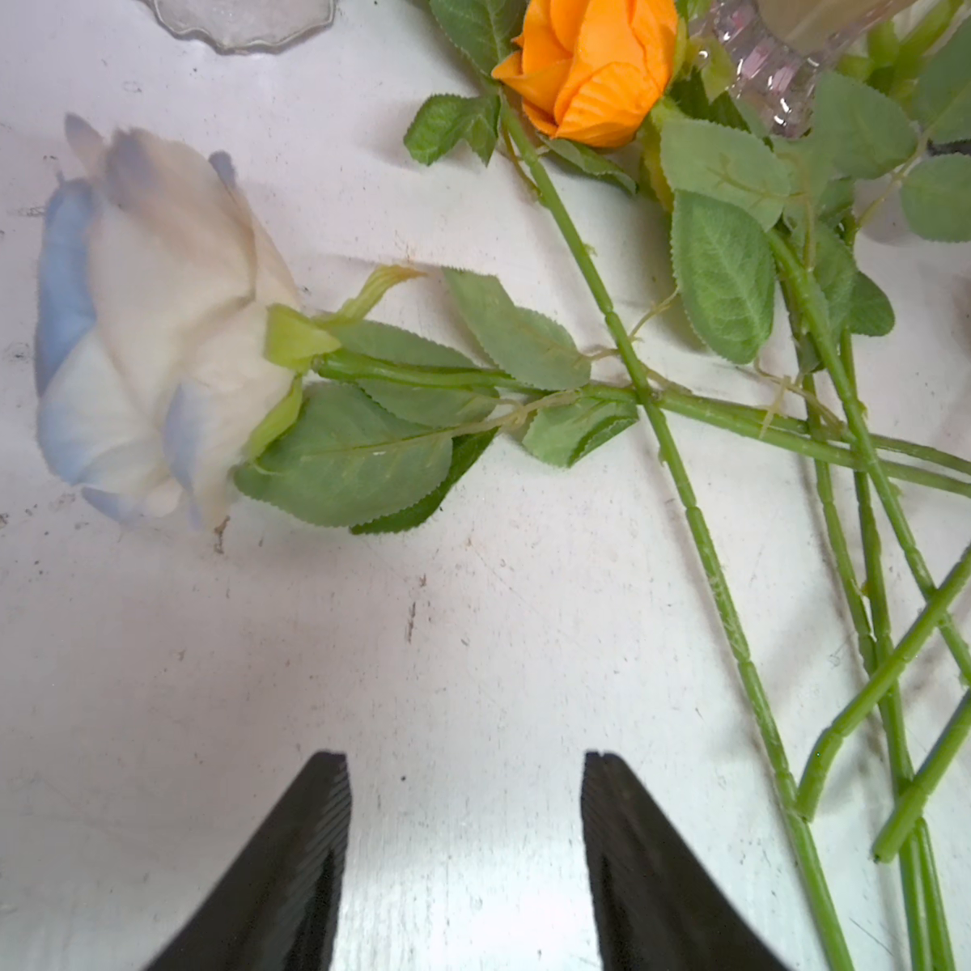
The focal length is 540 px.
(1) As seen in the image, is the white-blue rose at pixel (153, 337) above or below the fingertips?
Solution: Above.
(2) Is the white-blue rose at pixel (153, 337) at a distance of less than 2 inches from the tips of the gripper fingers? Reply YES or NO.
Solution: NO.
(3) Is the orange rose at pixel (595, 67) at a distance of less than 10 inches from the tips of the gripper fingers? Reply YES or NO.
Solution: YES.
